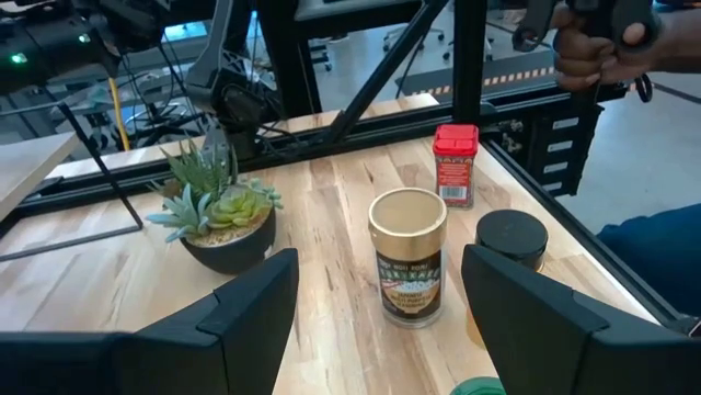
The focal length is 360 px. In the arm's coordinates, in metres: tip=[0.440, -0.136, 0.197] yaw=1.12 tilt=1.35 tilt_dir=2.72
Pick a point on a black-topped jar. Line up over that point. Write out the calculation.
Black-topped jar: pixel (512, 234)
Spot straight below the gripper: below the picture
Offset right in the picture ≈ 0.083 m
Offset up in the picture ≈ 0.101 m
Picture right, in the arm's axes = (cos(yaw), sin(yaw)) = (cos(1.12), sin(1.12)) = (0.436, 0.900)
Picture up, in the arm's axes = (-sin(yaw), cos(yaw)) = (-0.900, 0.436)
Move = offset right · picture right + offset up · picture up = 0.083 · (0.436, 0.900) + 0.101 · (-0.900, 0.436) = (-0.055, 0.119) m
Target = tip + move = (0.440, -0.136) + (-0.055, 0.119) = (0.385, -0.017) m
Distance to move = √((-0.055)² + 0.119²) = 0.131 m
Already lined up (within 0.02 m)? 0.131 ≥ 0.02, so no
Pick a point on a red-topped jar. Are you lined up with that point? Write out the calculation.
Red-topped jar: pixel (456, 140)
Spot straight below the gripper: below the picture
Offset right in the picture ≈ 0.094 m
Offset up in the picture ≈ 0.293 m
Picture right, in the arm's axes = (cos(yaw), sin(yaw)) = (cos(1.12), sin(1.12)) = (0.436, 0.900)
Picture up, in the arm's axes = (-sin(yaw), cos(yaw)) = (-0.900, 0.436)
Move = offset right · picture right + offset up · picture up = 0.094 · (0.436, 0.900) + 0.293 · (-0.900, 0.436) = (-0.223, 0.212) m
Target = tip + move = (0.440, -0.136) + (-0.223, 0.212) = (0.217, 0.076) m
Distance to move = √((-0.223)² + 0.212²) = 0.308 m
Lined up (within 0.02 m)? 0.308 ≥ 0.02, so no
